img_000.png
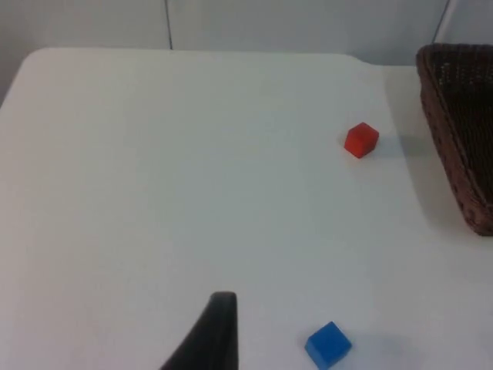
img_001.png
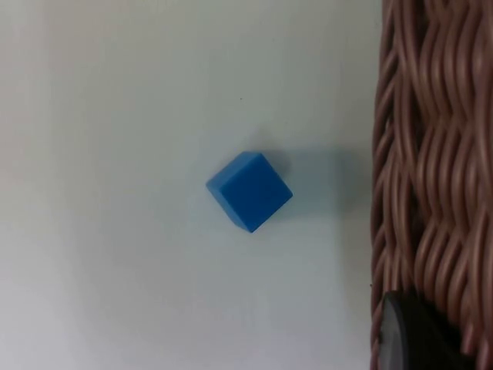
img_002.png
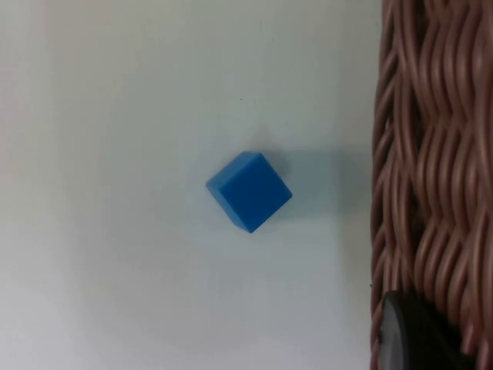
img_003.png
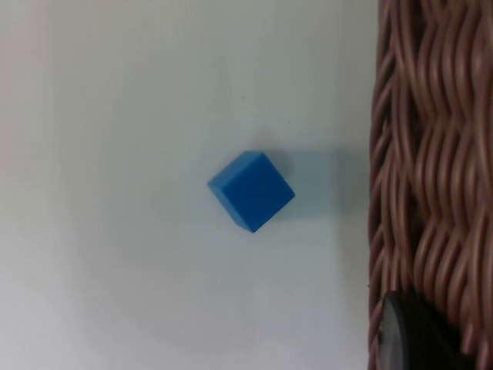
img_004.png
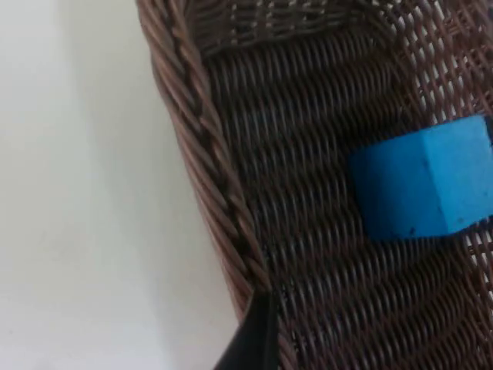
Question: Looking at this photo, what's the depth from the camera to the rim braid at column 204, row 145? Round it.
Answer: 7 inches

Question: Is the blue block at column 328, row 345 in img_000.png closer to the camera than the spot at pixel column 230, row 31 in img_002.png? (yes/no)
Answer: No

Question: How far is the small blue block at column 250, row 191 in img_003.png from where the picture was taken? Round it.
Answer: 10 inches

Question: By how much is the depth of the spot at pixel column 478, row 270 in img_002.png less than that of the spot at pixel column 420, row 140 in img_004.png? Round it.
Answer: 5 inches

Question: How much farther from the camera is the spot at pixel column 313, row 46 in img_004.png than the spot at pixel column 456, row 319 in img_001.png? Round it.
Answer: 6 inches

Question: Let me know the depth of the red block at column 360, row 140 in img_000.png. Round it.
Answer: 23 inches

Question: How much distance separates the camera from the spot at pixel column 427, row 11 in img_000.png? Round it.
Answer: 26 inches

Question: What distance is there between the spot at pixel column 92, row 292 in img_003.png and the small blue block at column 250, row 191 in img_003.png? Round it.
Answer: 4 inches

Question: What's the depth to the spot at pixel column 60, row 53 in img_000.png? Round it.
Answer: 27 inches

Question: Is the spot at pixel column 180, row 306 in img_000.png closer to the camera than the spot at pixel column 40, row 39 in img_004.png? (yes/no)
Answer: No

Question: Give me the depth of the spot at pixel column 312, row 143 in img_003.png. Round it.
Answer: 11 inches

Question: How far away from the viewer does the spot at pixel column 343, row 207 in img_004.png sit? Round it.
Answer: 10 inches

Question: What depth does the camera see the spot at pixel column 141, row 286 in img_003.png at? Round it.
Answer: 10 inches

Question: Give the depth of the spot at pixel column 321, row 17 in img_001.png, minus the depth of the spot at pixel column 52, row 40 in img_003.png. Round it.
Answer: 2 inches

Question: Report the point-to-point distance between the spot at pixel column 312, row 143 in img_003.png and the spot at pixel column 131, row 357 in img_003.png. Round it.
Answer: 6 inches

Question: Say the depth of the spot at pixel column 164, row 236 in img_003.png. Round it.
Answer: 10 inches

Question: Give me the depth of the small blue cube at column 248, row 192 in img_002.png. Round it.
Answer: 10 inches

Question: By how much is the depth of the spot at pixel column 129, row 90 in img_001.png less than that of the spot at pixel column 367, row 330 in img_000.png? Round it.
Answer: 8 inches

